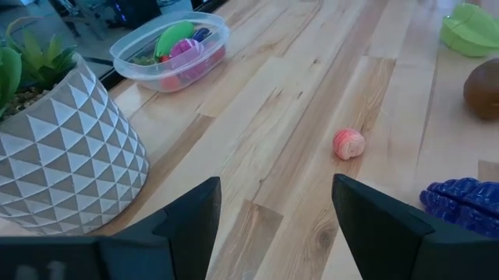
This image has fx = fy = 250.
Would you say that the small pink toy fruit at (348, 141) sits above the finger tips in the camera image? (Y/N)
Y.
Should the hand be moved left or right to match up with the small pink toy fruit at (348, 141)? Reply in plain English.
In this image, the small pink toy fruit at (348, 141) sits on the gripper's right.
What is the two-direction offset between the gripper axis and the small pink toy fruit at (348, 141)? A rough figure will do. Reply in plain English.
The sideways and vertical offset from the gripper's axis to the small pink toy fruit at (348, 141) is 8 centimeters right and 2 centimeters down.
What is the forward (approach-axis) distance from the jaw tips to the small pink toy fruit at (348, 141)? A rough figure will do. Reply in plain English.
In the pointing direction, the distance still to close between the jaws and the small pink toy fruit at (348, 141) is 12 centimeters.
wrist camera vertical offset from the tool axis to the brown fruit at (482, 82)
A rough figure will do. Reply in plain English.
In the gripper's frame, the brown fruit at (482, 82)'s up/down displacement from the approach line is 3 centimeters up.
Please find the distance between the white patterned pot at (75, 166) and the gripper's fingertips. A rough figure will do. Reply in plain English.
The Euclidean distance from the gripper fingertips to the white patterned pot is 17 centimeters.
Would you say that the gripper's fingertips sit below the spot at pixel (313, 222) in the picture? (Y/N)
N.
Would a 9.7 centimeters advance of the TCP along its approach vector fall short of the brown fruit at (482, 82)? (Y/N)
Y
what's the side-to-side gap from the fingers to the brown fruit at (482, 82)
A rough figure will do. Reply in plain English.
Seen from the wrist camera, the brown fruit at (482, 82) is offset from the fingertips by 20 centimeters right.
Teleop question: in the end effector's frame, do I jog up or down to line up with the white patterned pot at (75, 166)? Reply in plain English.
In the tool frame, pointing straight at the white patterned pot at (75, 166) requires the gripper to move down.
